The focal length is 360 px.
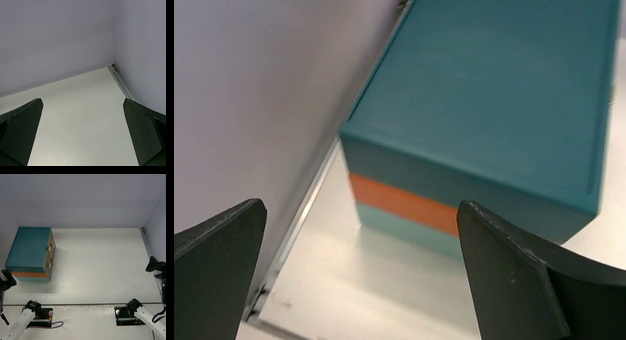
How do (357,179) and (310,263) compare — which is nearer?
(357,179)

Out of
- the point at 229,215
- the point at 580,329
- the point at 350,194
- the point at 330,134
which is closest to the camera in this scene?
the point at 580,329

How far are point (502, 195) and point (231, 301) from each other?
0.254 meters

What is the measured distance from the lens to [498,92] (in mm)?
356

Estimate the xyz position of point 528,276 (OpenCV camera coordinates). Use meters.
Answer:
(0.031, 0.026, 0.089)

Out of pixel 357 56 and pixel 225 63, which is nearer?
pixel 225 63

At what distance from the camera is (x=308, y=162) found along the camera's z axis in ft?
1.920

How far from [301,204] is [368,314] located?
0.662ft

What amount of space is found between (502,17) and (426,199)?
0.224 metres

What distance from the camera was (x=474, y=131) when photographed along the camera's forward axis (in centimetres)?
33.2

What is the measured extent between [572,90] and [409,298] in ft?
1.035

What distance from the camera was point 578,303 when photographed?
6.8cm

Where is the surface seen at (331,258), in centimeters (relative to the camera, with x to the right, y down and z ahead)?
(-9.8, 12.5, 50.8)

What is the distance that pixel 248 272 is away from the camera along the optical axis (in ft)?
0.420

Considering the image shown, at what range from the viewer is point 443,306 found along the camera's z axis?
476 millimetres

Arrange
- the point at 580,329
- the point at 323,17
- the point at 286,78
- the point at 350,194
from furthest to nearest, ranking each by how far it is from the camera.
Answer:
the point at 350,194 → the point at 323,17 → the point at 286,78 → the point at 580,329

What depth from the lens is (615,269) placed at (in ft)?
0.270

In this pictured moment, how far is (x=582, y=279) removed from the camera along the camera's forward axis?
7.0 cm

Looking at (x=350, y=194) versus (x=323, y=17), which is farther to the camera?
(x=350, y=194)

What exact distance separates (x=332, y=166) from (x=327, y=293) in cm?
20.6

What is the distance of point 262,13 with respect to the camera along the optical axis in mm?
372

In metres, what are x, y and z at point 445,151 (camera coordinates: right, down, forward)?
(0.040, -0.017, 0.321)

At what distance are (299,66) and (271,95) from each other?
0.227 feet
